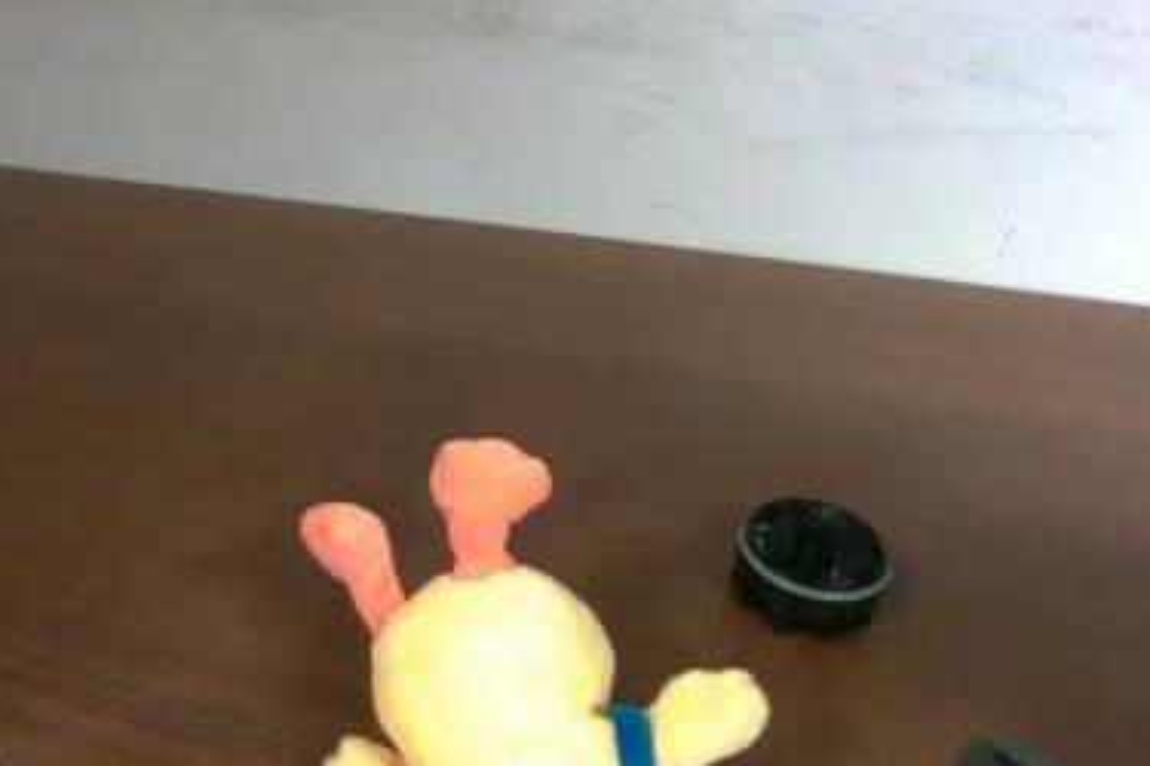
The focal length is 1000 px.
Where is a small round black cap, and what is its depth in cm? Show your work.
Location: (808, 574)
Edges: (737, 554), (888, 581)
Span in pixels = √((888 - 737)² + (581 - 554)²) = 153 px
Actual span ≈ 5.1 cm
Distance from the camera = focal length × actual span / span in pixels = 1000 × 5.1 / 153 = 33.3 cm
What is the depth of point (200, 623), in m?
0.34
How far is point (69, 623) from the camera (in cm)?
34.0
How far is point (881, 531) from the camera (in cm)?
39.5
